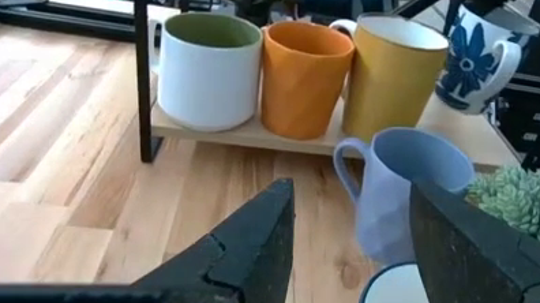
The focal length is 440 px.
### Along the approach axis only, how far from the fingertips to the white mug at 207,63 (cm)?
28.7 cm

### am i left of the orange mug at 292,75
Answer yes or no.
no

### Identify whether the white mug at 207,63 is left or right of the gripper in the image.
left

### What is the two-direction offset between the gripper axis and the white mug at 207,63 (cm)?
left: 10.8 cm, then down: 2.8 cm

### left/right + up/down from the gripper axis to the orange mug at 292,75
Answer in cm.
left: 3.5 cm, then down: 4.3 cm

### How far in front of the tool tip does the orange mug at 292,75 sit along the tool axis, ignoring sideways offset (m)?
0.301 m

